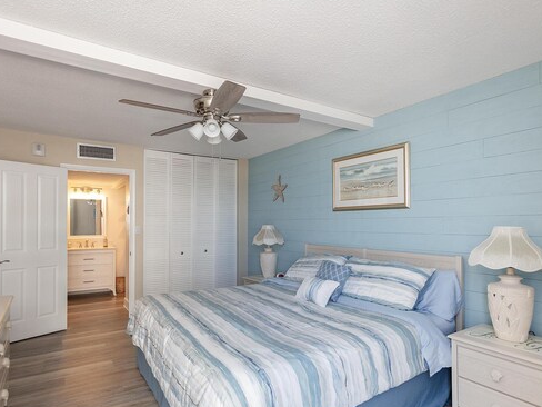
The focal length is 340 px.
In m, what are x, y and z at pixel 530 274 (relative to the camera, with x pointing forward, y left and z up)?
(2.37, -1.83, -0.50)

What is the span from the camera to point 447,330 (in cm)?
258

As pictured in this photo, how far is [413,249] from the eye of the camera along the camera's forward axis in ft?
10.3

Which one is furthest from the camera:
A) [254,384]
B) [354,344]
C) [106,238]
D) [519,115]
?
[106,238]

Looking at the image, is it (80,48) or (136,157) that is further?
(136,157)

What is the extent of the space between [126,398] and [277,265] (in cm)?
278

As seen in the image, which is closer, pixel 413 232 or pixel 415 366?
pixel 415 366

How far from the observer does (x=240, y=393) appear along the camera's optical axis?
155 centimetres

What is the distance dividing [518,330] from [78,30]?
3238 mm

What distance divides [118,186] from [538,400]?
276 inches

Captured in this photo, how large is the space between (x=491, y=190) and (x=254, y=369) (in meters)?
2.22

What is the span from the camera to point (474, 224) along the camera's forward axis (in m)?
2.70

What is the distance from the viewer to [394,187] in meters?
3.32

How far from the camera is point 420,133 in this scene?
10.3 ft

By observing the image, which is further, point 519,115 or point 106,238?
point 106,238

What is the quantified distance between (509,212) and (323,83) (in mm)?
1710

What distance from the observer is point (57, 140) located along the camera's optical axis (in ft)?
14.4

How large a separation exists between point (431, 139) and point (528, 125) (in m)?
0.73

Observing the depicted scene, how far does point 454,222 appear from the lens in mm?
2833

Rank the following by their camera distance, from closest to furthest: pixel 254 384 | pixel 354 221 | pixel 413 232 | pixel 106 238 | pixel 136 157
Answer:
pixel 254 384 < pixel 413 232 < pixel 354 221 < pixel 136 157 < pixel 106 238

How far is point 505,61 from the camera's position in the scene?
7.82 feet

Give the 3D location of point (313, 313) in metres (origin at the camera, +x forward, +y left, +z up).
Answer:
(2.60, -0.33, -0.85)

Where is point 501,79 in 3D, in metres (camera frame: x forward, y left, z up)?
(2.57, -1.74, 0.93)
